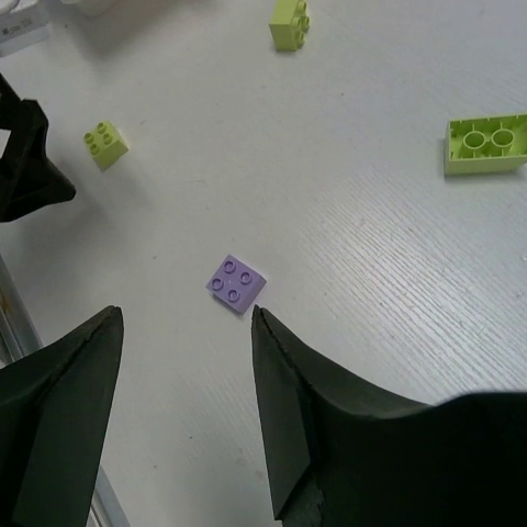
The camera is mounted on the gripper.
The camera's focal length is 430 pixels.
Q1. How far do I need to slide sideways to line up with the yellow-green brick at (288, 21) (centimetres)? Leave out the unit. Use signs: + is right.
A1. 7.3

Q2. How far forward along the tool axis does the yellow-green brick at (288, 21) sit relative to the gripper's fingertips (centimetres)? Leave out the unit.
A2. 30.1

